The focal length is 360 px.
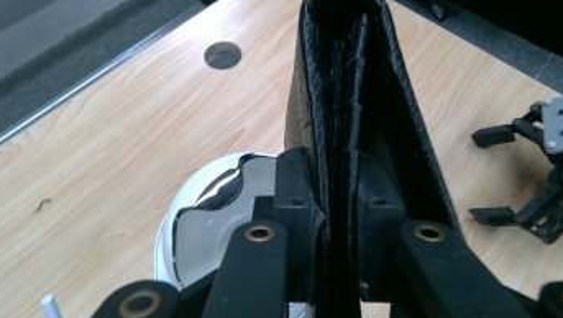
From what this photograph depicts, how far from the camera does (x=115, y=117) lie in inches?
16.70

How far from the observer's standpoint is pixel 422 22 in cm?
50.9

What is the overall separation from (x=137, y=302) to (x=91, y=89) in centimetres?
45.2

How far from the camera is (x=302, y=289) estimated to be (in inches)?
3.17

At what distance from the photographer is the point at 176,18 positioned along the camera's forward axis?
137.6 centimetres

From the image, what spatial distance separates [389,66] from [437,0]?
1.568 m

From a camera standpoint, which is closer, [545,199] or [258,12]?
[545,199]

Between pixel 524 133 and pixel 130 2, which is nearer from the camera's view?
pixel 524 133

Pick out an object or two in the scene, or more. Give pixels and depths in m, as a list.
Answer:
- wooden table (104, 158): 0.399 m
- white dish (210, 223): 0.255 m
- folded black wallet (350, 84): 0.095 m

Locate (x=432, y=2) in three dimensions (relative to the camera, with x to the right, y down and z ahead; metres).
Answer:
(0.610, -0.633, 1.418)

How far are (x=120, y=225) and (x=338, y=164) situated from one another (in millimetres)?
332

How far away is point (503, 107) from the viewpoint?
439 mm

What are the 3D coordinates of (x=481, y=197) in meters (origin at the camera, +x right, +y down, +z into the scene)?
(0.218, 0.042, 0.382)

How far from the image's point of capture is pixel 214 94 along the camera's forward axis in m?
0.441

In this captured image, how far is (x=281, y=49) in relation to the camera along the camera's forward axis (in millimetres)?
477

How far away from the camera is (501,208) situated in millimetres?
341

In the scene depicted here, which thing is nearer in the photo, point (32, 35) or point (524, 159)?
point (524, 159)

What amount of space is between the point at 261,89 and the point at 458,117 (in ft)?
0.803
